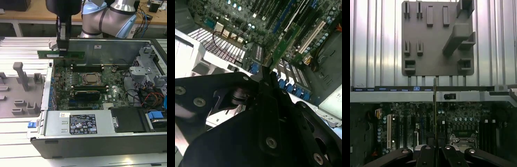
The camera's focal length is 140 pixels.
* **the point at (511, 68) depth value:** 41.9 cm.
* **closer to camera (the point at (474, 136) vs the point at (373, 93)):** The point at (373, 93).
* **direct distance the point at (373, 93)–the point at (489, 34):** 37.2 cm.
* **the point at (475, 33) z-depth:** 37.1 cm.
* **line length the point at (475, 33) to the point at (474, 136):** 27.6 cm.
* **the point at (489, 34) camera depth:** 42.2 cm.
* **measured depth of the point at (515, 94):** 24.2 cm.
